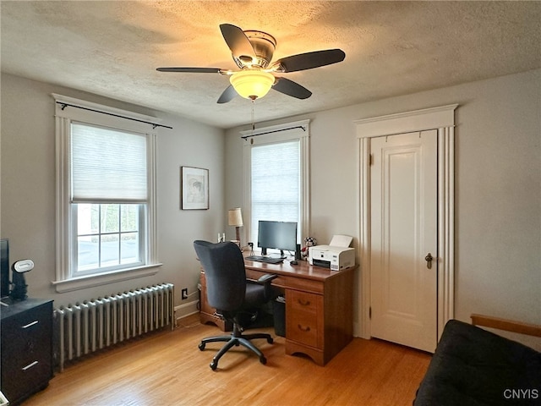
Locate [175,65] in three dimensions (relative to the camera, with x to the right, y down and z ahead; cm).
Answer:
(-71, -103, 228)

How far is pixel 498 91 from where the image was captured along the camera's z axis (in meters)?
2.51

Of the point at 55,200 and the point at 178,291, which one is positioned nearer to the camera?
the point at 55,200

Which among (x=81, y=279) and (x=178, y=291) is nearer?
(x=81, y=279)

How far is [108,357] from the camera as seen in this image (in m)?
2.79

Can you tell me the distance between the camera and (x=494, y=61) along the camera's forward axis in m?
2.22

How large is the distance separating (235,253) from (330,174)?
4.84 feet

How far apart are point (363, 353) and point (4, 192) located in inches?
134

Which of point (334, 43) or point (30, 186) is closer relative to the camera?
point (334, 43)

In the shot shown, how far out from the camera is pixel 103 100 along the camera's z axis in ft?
9.92

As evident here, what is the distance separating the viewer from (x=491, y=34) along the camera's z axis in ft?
6.08

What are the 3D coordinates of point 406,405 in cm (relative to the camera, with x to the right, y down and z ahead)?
(96, 143, 214)

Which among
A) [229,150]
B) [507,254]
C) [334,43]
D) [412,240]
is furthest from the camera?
[229,150]

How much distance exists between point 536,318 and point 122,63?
3717 mm

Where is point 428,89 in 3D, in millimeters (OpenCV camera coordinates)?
(1451, -1047, 2791)

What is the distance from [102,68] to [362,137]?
8.00 feet

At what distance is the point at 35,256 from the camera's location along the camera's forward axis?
8.52 ft

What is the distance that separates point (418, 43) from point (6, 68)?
3.02 metres

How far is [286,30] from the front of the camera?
5.91 feet

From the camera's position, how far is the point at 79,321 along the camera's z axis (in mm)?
2686

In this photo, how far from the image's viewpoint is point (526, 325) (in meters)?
1.98

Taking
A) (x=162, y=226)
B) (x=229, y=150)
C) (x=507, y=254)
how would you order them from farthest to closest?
(x=229, y=150) → (x=162, y=226) → (x=507, y=254)

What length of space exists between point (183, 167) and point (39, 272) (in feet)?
5.97
